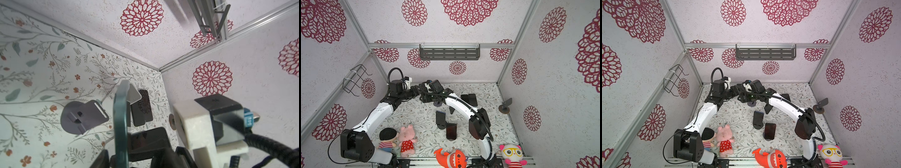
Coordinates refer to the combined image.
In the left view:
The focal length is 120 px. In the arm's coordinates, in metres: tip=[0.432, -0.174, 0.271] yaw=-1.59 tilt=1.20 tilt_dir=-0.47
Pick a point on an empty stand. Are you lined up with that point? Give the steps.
Empty stand: at (82, 117)
Where the gripper would land if lowered straight down: (39, 161)
Offset right in the picture ≈ 0.042 m
Offset up in the picture ≈ 0.084 m
Picture right, in the arm's axes = (cos(yaw), sin(yaw)) = (cos(-1.59), sin(-1.59)) = (-0.019, -1.000)
Picture up, in the arm's axes = (-sin(yaw), cos(yaw)) = (1.000, -0.019)
Move = offset right * picture right + offset up * picture up = 0.042 * (-0.019, -1.000) + 0.084 * (1.000, -0.019) = (0.083, -0.044) m
Target = tip + move = (0.432, -0.174) + (0.083, -0.044) = (0.515, -0.218) m
Distance to move = sqrt(0.083^2 + (-0.044)^2) = 0.094 m
Lined up (within 0.02 m)? 0.094 >= 0.02, so no
